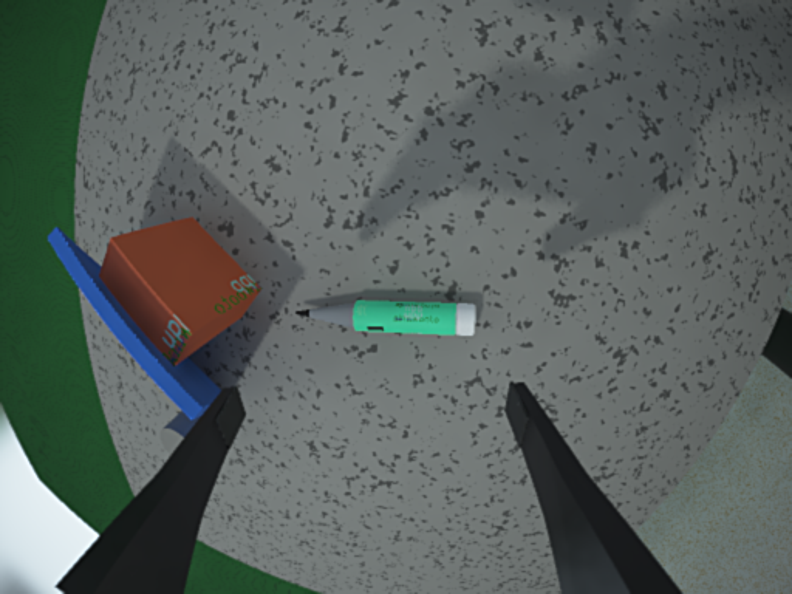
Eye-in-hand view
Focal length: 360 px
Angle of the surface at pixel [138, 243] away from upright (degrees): 0
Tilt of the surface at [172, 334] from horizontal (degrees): 0
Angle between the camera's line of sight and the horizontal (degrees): 69
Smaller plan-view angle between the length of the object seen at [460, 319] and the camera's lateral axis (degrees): 2
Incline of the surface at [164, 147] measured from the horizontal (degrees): 0
